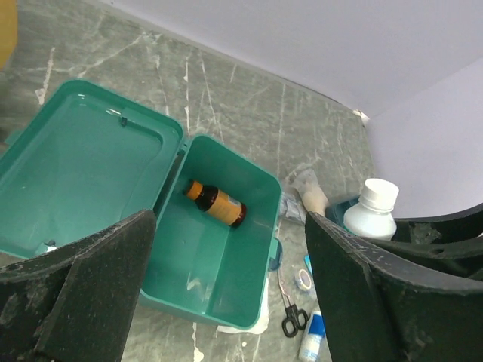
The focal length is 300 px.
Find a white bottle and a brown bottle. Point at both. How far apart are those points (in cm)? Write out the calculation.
White bottle: pixel (370, 219), depth ~ 26.0 cm
Brown bottle: pixel (210, 199), depth ~ 46.5 cm
Gap across the image ~ 16.2 cm
Depth gap = 46.5 - 26.0 = 20.5 cm
Straight-line distance = sqrt(gap across the image**2 + depth gap**2) = sqrt(16.2**2 + 20.5**2) = 26.1 cm
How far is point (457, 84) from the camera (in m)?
0.774
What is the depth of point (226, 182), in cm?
48.2
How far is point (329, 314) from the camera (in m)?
0.112
